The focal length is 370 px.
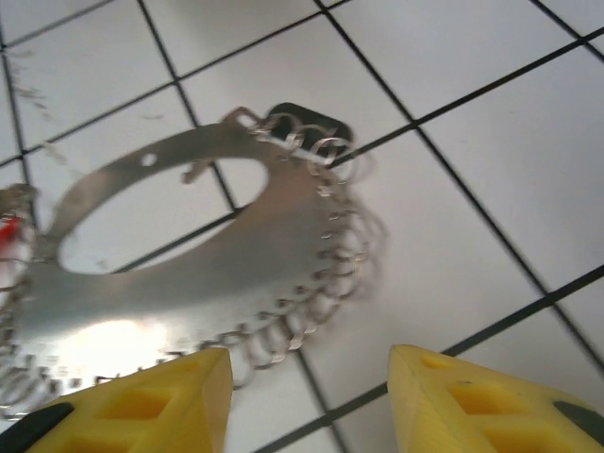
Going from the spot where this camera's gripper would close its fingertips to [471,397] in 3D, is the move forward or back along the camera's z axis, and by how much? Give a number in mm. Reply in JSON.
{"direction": "back", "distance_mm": 22}

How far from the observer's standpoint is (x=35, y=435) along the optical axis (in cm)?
5.6

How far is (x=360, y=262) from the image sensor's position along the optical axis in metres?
0.165

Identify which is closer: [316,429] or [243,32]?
[316,429]

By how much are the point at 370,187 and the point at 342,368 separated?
3.27 inches

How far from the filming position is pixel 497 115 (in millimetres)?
183

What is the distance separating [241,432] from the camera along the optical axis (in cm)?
14.7

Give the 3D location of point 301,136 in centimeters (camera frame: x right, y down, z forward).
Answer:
(0.0, -4.9, 19.4)

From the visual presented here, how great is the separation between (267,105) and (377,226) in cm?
9.3

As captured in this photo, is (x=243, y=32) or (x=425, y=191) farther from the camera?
(x=243, y=32)

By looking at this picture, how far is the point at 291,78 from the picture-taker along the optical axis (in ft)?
0.689

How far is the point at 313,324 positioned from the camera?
0.158 metres

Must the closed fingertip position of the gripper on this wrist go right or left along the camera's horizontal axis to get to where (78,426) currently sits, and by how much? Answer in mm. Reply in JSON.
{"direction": "left", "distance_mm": 37}

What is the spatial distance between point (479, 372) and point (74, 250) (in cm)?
19.1

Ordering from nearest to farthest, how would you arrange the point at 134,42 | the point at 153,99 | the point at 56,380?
the point at 56,380
the point at 153,99
the point at 134,42

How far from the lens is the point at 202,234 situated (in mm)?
181

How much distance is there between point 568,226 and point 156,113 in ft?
0.711

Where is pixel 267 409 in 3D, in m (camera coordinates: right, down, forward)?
(-0.014, 0.072, 0.149)

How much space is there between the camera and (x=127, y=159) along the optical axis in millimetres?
205

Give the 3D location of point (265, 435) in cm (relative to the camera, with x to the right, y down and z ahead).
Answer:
(-1.4, 8.0, 14.5)

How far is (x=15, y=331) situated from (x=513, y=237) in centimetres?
23.3

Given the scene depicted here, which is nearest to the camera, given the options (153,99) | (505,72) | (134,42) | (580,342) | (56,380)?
(580,342)

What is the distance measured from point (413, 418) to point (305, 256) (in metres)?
0.101

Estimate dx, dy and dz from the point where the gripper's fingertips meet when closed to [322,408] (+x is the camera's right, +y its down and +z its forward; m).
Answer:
(0.006, 0.036, 0.053)

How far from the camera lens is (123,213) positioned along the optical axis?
19.2 cm

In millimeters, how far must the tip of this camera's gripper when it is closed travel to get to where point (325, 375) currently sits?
62

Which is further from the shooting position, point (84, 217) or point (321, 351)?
point (84, 217)
